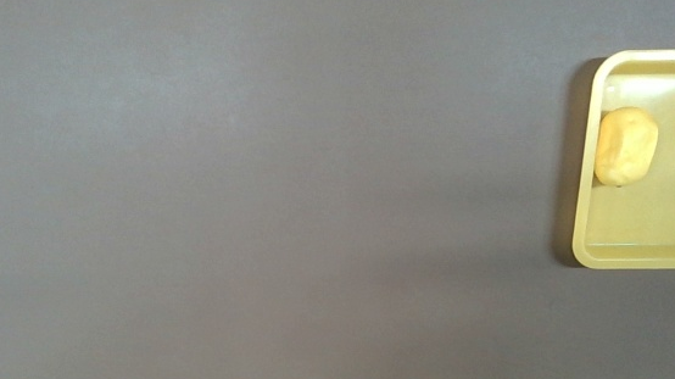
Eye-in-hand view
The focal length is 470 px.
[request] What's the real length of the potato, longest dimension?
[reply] roughly 9.1 cm
